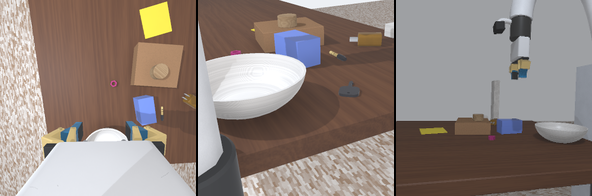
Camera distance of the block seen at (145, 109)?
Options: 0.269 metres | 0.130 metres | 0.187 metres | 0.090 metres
0.269 metres
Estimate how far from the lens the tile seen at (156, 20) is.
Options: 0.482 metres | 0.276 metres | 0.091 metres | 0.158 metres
0.276 metres
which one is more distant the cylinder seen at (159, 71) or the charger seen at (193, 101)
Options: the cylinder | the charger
the charger
